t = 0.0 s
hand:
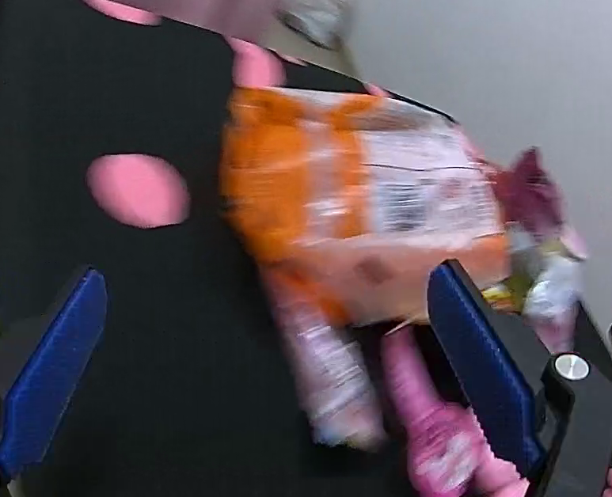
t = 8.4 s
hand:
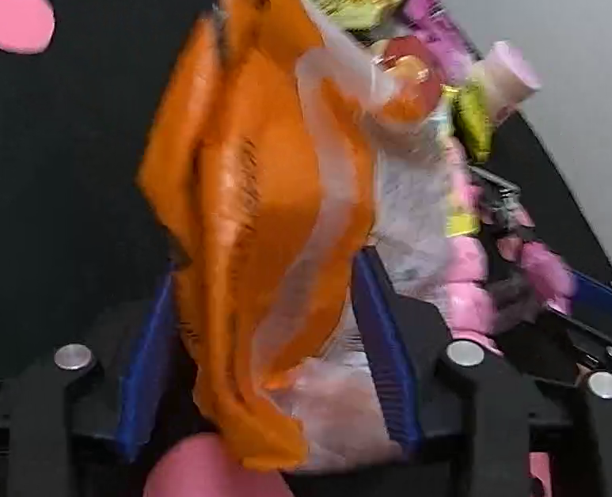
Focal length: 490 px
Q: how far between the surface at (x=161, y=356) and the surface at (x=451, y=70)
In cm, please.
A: 27.5
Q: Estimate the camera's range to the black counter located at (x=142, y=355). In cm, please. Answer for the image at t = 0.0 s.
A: 17.4
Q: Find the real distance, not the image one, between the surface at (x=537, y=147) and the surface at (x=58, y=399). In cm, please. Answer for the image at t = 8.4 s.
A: 49.6
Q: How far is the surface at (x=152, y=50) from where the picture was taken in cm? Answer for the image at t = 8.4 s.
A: 20.8
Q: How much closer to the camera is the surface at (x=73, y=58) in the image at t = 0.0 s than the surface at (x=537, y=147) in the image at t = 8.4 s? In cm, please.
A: 21.8
